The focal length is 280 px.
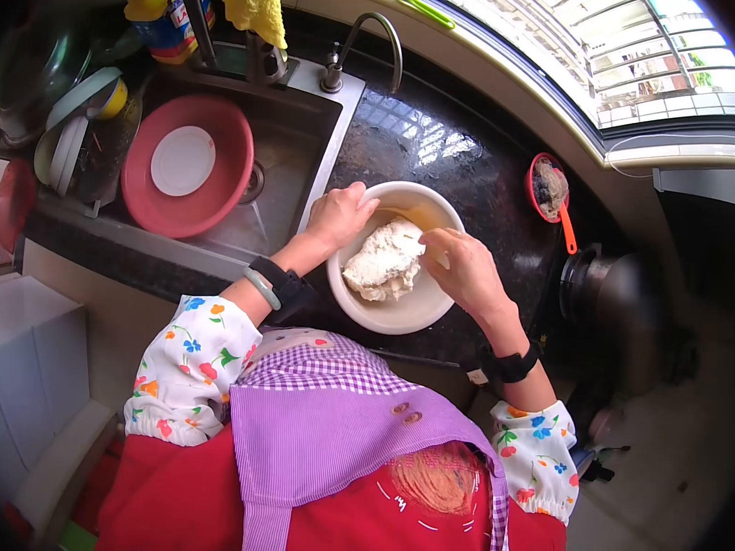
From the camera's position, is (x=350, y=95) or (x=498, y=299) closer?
(x=498, y=299)

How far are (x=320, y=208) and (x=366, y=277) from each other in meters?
0.130

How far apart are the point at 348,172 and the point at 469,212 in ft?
0.884

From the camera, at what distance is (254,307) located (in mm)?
293

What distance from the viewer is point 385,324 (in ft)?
1.408

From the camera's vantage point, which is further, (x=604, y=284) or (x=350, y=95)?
(x=604, y=284)

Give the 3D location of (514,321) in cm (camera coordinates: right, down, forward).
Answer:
(16.7, 5.2, 28.7)

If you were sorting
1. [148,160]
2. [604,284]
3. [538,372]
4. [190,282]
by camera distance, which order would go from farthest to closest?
[604,284] → [148,160] → [190,282] → [538,372]

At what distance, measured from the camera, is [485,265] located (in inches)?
11.69

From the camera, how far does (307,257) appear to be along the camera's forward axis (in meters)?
0.329

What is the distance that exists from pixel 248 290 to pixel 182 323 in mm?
85

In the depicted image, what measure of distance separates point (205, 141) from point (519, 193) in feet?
2.498

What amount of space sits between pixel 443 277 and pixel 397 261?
123 mm

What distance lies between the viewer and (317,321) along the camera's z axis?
1.754ft

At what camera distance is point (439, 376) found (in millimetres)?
589

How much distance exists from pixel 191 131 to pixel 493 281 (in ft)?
2.288

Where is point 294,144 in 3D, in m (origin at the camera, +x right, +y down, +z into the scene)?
(-0.183, -0.332, 0.643)

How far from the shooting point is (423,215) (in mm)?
470

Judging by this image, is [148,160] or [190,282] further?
[148,160]

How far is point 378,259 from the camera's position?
1.452 ft

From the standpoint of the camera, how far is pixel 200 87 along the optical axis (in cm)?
39.6

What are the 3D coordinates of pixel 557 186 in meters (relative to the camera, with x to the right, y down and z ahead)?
(0.444, -0.207, 0.523)

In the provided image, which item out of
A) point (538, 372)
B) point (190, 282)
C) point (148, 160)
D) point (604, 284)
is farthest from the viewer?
point (604, 284)
